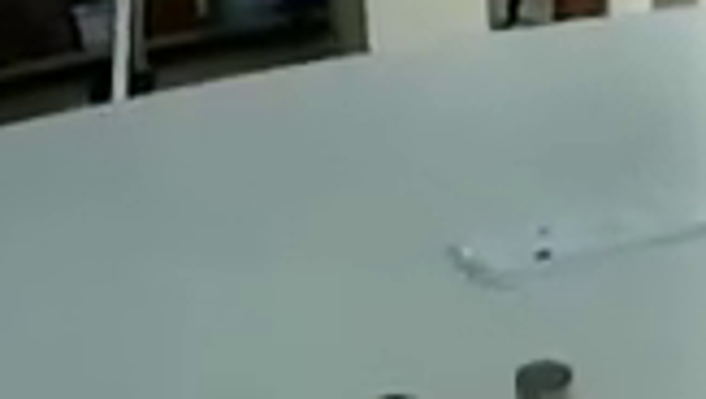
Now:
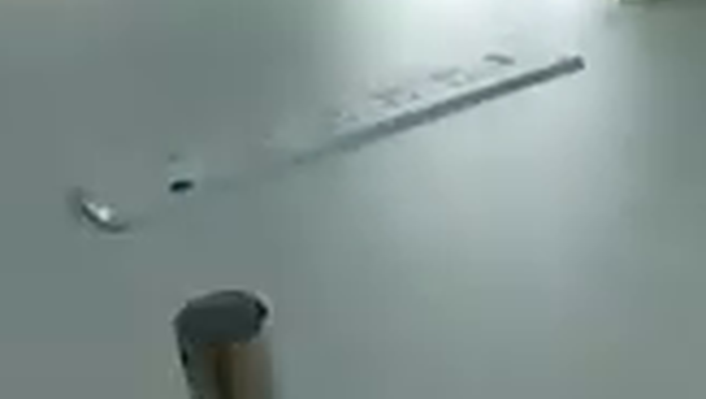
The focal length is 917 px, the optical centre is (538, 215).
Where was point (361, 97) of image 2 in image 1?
[702, 193]
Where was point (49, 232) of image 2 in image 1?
[432, 278]
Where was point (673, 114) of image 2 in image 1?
out of view
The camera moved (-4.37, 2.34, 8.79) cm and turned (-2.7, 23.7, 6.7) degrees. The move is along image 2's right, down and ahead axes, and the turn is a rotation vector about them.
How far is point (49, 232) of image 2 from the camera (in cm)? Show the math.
In image 1: (432, 278)
Lens distortion: too large to triangulate
Estimated depth ~ 33.9 cm
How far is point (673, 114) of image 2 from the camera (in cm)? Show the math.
In image 1: out of view, so can't triangulate
Estimated depth ~ 46.1 cm
